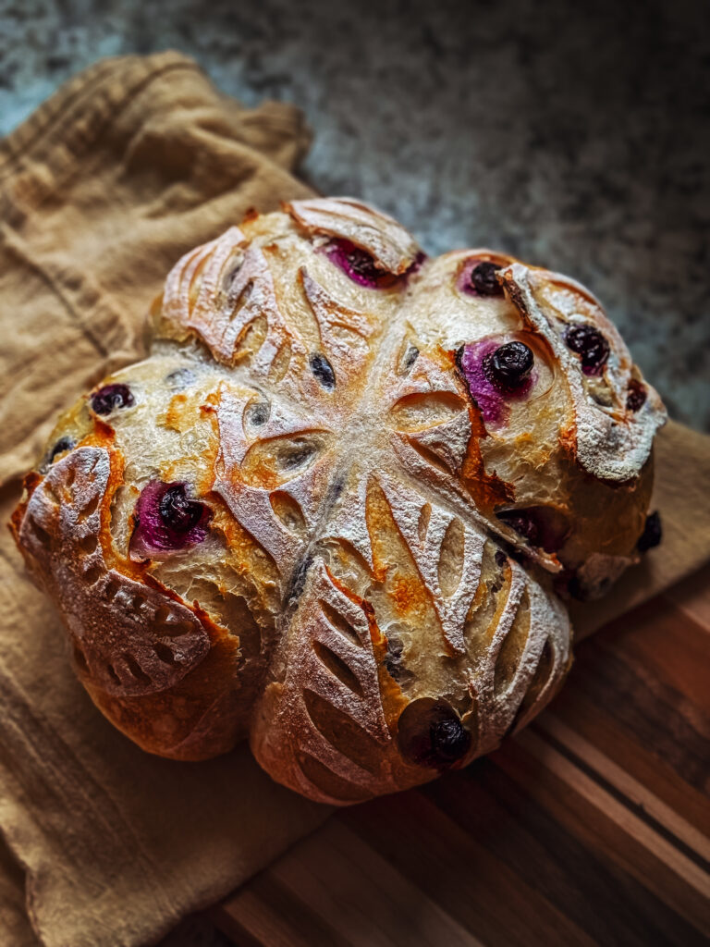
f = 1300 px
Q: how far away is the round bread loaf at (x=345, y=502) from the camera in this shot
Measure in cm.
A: 41.4
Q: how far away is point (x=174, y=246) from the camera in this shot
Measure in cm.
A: 53.6
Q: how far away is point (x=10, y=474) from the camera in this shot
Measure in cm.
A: 50.4
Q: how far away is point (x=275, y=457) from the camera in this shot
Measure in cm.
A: 42.1
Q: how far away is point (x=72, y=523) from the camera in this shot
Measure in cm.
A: 41.9
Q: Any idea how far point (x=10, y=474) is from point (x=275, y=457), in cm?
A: 13.6
